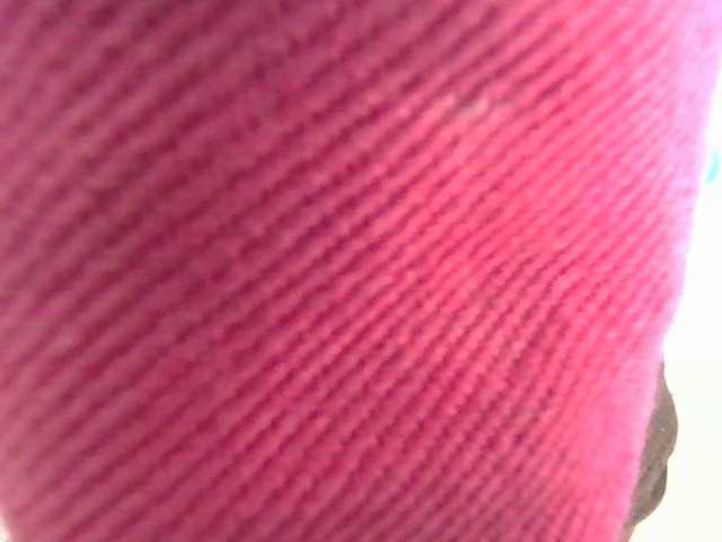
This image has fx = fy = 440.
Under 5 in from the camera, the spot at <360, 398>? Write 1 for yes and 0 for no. 1
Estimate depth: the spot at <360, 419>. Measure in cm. 5.7 cm.
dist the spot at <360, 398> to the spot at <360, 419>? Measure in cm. 0.3 cm.
